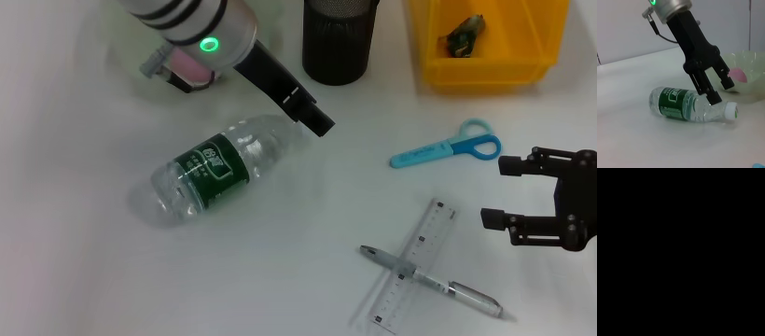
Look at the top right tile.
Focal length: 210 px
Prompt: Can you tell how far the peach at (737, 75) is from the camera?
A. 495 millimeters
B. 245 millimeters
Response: A. 495 millimeters

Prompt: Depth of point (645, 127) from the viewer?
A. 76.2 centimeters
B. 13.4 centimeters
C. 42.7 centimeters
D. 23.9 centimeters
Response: C. 42.7 centimeters

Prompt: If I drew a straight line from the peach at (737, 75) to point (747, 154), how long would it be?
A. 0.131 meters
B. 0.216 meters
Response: B. 0.216 meters

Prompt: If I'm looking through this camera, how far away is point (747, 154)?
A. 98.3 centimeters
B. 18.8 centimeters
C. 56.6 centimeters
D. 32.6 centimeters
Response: D. 32.6 centimeters

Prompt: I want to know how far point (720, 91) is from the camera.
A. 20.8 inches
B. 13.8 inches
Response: A. 20.8 inches

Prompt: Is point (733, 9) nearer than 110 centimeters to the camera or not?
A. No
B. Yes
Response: B. Yes

